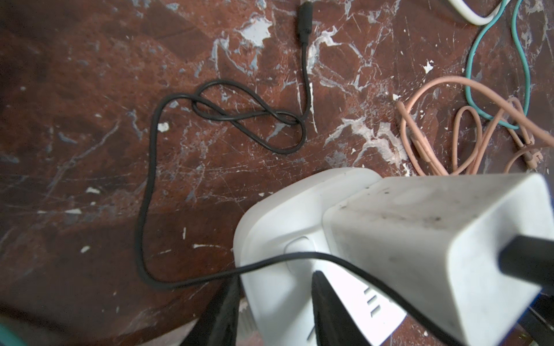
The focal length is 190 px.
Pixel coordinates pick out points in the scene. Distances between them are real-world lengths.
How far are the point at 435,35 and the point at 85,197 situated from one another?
0.926 ft

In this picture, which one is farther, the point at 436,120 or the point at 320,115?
the point at 436,120

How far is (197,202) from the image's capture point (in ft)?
0.356

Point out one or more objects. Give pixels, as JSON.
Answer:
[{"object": "thin black cable", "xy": [149, 180]}]

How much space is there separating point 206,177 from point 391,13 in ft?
0.620

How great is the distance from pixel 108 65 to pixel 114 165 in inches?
1.82

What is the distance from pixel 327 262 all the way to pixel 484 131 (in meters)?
0.227

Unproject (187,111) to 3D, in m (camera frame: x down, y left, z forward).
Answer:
(-0.031, 0.048, 0.107)

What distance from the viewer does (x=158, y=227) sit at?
10.2 centimetres

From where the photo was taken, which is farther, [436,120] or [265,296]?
[436,120]

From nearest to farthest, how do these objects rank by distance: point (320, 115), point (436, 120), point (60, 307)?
point (60, 307) → point (320, 115) → point (436, 120)

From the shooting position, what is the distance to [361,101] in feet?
0.485

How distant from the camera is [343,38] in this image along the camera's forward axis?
14.3 centimetres

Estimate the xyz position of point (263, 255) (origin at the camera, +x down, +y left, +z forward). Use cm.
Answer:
(3.6, 0.6, 9.0)

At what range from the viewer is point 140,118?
0.100 meters

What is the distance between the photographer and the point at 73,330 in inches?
3.53

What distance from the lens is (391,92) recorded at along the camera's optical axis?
0.159 m

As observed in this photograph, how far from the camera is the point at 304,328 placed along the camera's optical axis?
9.5cm
